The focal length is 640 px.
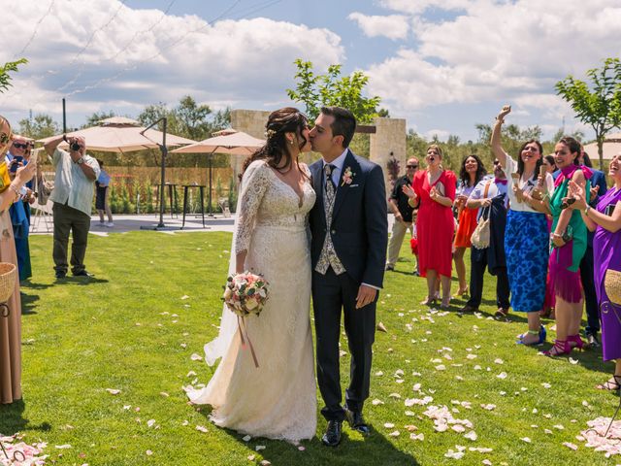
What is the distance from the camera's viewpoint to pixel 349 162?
4.54 metres

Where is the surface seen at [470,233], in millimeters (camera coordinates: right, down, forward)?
(2499, 8, 10023)

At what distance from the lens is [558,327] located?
7.04 meters

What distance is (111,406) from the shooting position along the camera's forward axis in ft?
17.0

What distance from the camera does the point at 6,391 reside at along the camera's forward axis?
4996 millimetres

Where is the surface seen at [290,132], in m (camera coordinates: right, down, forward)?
(-0.14, -0.70, 4.49)

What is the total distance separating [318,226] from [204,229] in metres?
15.7

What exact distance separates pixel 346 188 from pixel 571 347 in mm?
4186

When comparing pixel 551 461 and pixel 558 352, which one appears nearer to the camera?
pixel 551 461

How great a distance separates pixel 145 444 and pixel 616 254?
4.24m

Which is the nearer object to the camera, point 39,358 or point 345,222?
point 345,222

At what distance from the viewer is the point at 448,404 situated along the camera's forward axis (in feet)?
18.1

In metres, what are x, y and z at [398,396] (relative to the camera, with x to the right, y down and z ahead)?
(0.77, 1.44, 5.64)

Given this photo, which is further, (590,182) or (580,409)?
(590,182)

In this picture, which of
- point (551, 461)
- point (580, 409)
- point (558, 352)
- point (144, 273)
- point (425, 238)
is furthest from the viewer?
point (144, 273)

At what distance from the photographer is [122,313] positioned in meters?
8.45

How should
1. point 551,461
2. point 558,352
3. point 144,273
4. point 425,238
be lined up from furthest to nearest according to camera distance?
1. point 144,273
2. point 425,238
3. point 558,352
4. point 551,461

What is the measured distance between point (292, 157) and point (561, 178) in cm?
362

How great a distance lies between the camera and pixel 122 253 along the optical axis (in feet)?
45.8

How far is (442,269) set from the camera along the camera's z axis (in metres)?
9.01

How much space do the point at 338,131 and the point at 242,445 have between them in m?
2.33

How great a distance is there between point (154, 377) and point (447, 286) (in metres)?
4.88

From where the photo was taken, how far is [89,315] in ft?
27.0
